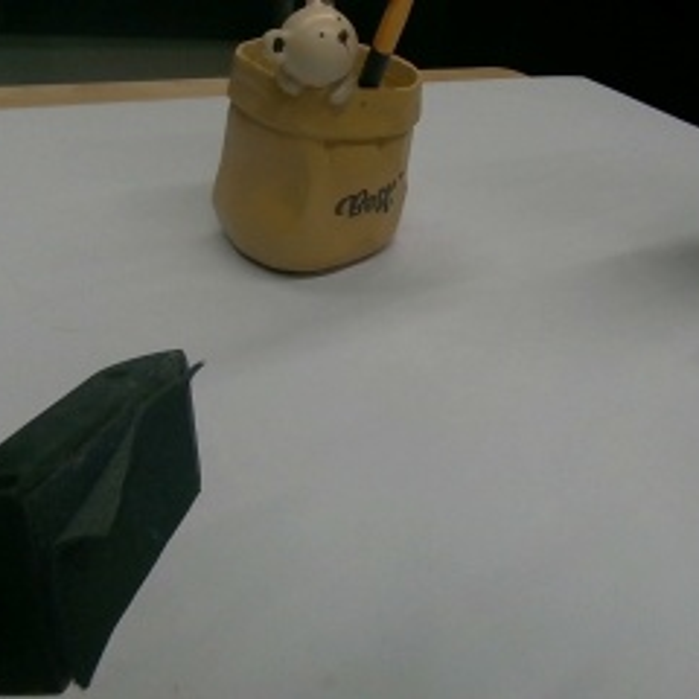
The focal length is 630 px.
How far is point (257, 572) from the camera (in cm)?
15.9
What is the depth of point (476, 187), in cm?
37.9
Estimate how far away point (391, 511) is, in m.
0.18
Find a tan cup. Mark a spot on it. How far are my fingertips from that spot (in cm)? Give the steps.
Where the fingertips would meet: at (470, 392), depth ≈ 11.4 cm
Tan cup: at (310, 179), depth ≈ 24.2 cm
Ahead = object depth − fingertip depth = 24.2 − 11.4 = 12.8 cm
Right of the fingertips ≈ -5.1 cm
Down from the fingertips ≈ -7.3 cm
Straight-line distance = √(ahead² + right² + down²) = √(12.8² + (-5.1)² + (-7.3)²) = 15.6 cm
